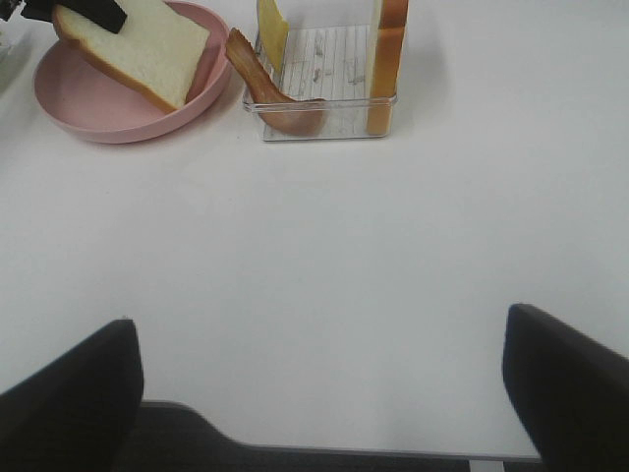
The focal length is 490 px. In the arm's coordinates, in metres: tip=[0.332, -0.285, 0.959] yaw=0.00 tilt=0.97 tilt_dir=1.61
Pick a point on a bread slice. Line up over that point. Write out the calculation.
Bread slice: pixel (153, 54)
Spot straight below the gripper: below the image
Gap right in the image: about -0.156 m
Gap up in the image: about 0.356 m
Image right, in the arm's axes = (cos(yaw), sin(yaw)) = (cos(0.00), sin(0.00)) = (1.000, 0.000)
Image up, in the arm's axes = (-sin(yaw), cos(yaw)) = (0.000, 1.000)
Move = gap right * image right + gap up * image up = -0.156 * (1.000, 0.000) + 0.356 * (0.000, 1.000) = (-0.156, 0.356) m
Target = tip + move = (0.332, -0.285) + (-0.156, 0.356) = (0.176, 0.071) m
Length of the move = sqrt((-0.156)^2 + 0.356^2) = 0.389 m
Lined up before the move (within 0.02 m)? 0.389 >= 0.02, so no
